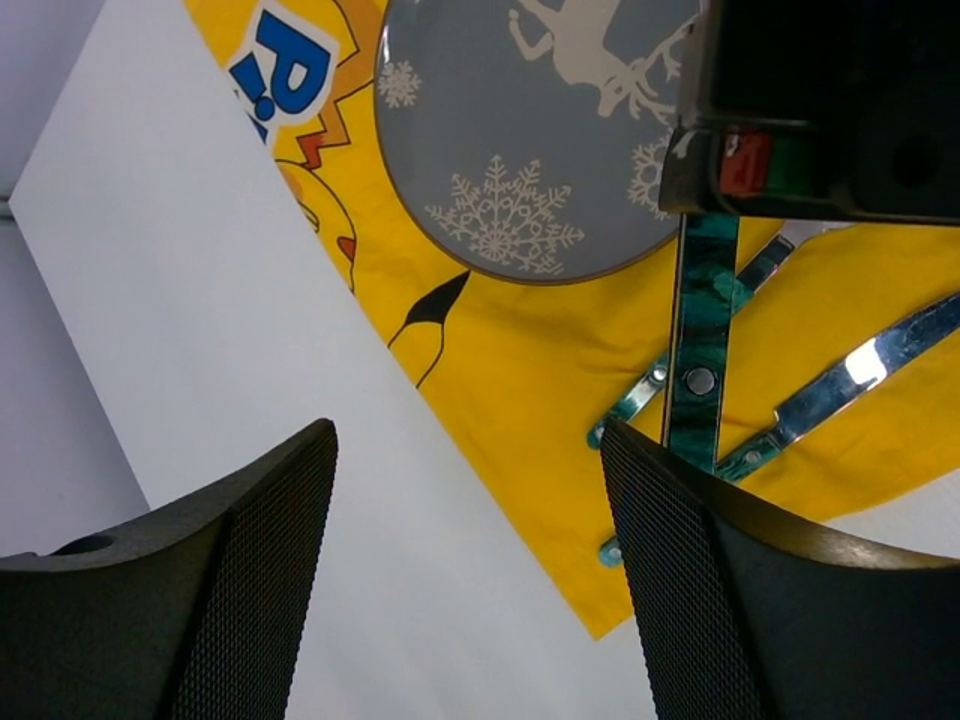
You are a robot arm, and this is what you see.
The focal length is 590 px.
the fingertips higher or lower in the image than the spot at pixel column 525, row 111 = Lower.
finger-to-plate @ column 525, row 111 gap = 22.3 cm.
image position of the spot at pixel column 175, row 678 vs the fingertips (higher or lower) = Lower.
